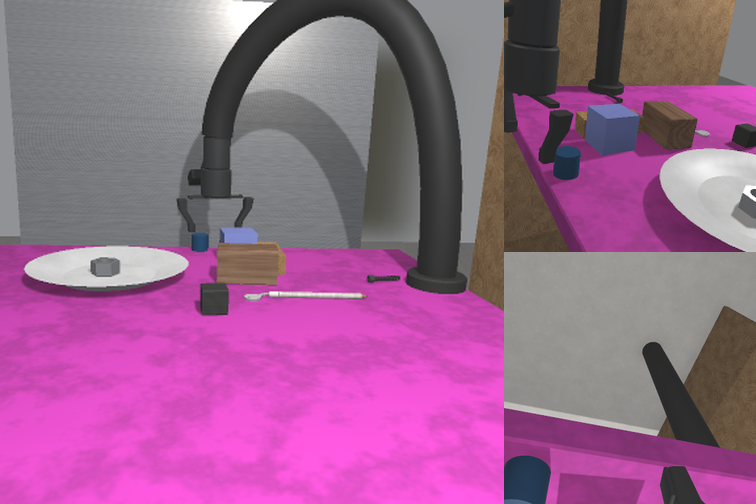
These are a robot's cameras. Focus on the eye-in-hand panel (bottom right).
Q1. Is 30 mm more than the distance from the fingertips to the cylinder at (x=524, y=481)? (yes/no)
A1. no

